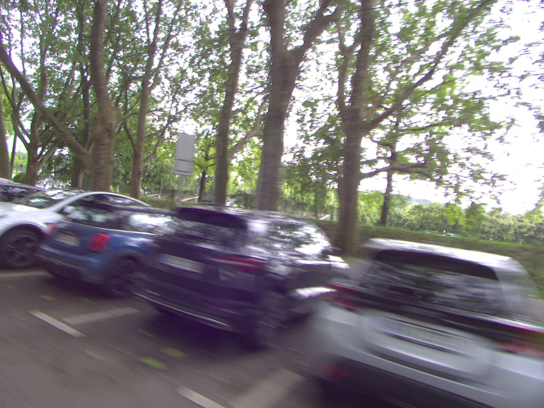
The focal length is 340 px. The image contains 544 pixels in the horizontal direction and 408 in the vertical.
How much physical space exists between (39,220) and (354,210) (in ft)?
37.3

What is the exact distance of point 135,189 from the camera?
2120 cm

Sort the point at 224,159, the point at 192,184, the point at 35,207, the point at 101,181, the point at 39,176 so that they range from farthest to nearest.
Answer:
the point at 192,184 > the point at 39,176 > the point at 224,159 > the point at 101,181 > the point at 35,207

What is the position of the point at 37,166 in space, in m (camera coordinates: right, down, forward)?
(-20.50, -3.12, 28.51)

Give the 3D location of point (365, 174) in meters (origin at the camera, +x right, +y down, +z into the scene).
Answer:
(4.02, -1.21, 14.68)

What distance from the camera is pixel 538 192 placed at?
75.7ft

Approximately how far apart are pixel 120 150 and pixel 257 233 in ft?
118

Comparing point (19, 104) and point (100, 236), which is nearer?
point (100, 236)

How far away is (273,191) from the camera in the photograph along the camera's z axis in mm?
8179

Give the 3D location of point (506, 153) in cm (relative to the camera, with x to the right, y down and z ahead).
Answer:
(861, -176, 1276)

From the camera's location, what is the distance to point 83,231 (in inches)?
192

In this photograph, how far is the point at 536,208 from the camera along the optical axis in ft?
68.6

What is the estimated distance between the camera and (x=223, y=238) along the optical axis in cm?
352

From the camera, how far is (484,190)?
23.1 m

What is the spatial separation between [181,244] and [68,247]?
250cm

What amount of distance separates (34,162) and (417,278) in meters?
33.2

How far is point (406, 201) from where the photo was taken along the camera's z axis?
25.0m

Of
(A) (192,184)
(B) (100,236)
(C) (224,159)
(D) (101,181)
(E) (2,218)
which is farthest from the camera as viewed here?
(A) (192,184)

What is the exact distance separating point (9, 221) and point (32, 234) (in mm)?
438

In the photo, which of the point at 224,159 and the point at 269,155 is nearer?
the point at 269,155

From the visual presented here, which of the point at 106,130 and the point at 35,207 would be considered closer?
the point at 35,207

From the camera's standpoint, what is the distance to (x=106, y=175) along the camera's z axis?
38.6ft

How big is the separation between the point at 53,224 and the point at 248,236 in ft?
12.2
